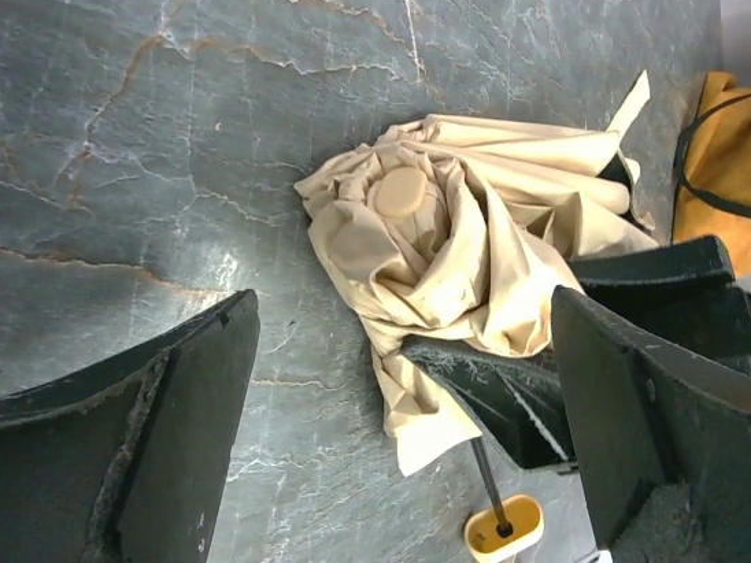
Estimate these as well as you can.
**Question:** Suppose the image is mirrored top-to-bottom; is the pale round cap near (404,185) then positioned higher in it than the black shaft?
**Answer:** no

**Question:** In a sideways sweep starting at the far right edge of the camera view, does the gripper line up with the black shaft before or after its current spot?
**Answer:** before

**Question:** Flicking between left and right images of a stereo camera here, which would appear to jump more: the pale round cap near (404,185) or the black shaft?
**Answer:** the pale round cap

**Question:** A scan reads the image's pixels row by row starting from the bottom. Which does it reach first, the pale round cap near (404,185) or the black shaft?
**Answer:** the black shaft

